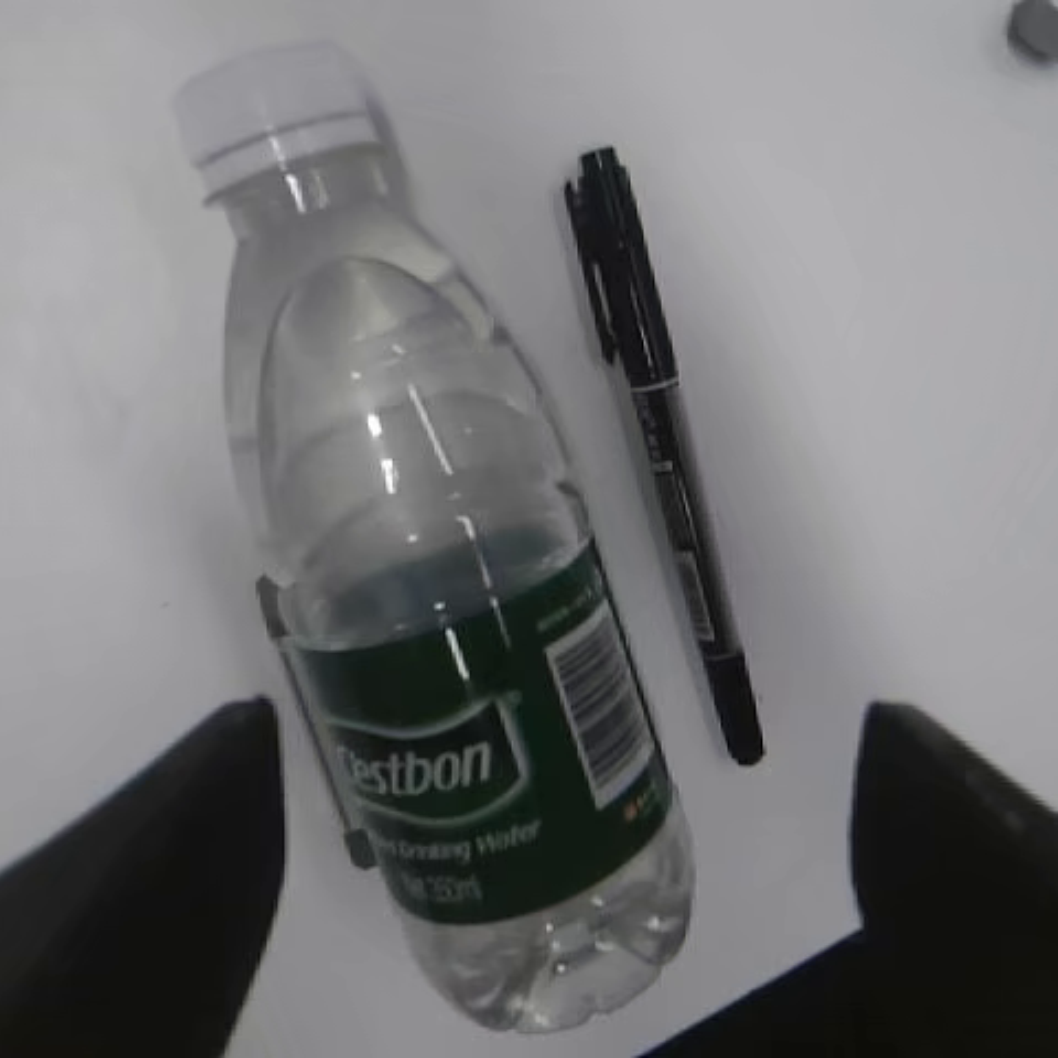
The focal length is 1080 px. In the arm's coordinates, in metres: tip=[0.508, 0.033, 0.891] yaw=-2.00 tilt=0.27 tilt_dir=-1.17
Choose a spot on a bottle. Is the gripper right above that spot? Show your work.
Bottle: pixel (417, 512)
Where the gripper would land: (494, 644)
Gap right in the image ≈ -0.012 m
Gap up in the image ≈ 0.022 m
Image right, in the arm's axes = (cos(yaw), sin(yaw)) = (cos(-2.00), sin(-2.00)) = (-0.416, -0.909)
Image up, in the arm's axes = (-sin(yaw), cos(yaw)) = (0.909, -0.416)
Move = gap right × image right + gap up × image up = -0.012 × (-0.416, -0.909) + 0.022 × (0.909, -0.416) = (0.025, 0.002) m
Target = tip + move = (0.508, 0.033) + (0.025, 0.002) = (0.533, 0.035) m
Length of the move = √(0.025² + 0.002²) = 0.025 m
Lined up (within 0.02 m)? 0.025 ≥ 0.02, so no
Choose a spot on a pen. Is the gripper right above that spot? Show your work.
Pen: pixel (622, 296)
Where the gripper would land: (494, 644)
Gap right in the image ≈ 0.033 m
Gap up in the image ≈ 0.057 m
Image right, in the arm's axes = (cos(yaw), sin(yaw)) = (cos(-2.00), sin(-2.00)) = (-0.416, -0.909)
Image up, in the arm's axes = (-sin(yaw), cos(yaw)) = (0.909, -0.416)
Move = gap right × image right + gap up × image up = 0.033 × (-0.416, -0.909) + 0.057 × (0.909, -0.416) = (0.038, -0.054) m
Target = tip + move = (0.508, 0.033) + (0.038, -0.054) = (0.546, -0.021) m
Length of the move = √(0.038² + (-0.054)²) = 0.066 m
Lined up (within 0.02 m)? 0.066 ≥ 0.02, so no
